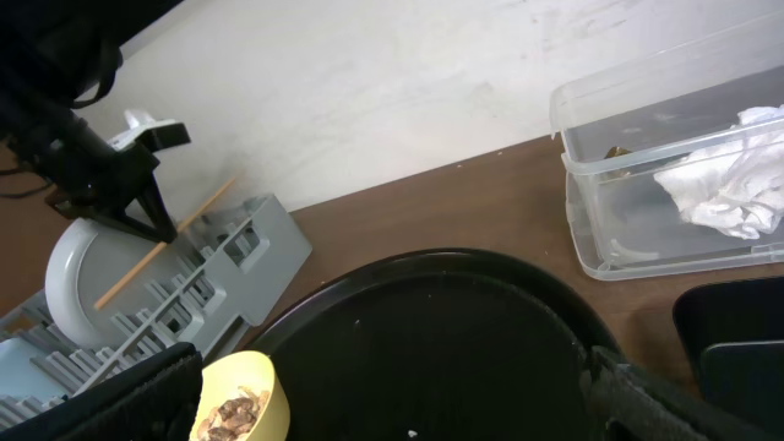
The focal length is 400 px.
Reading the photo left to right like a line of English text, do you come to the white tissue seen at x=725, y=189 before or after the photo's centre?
After

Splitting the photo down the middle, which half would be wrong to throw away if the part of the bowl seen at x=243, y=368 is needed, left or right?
Left

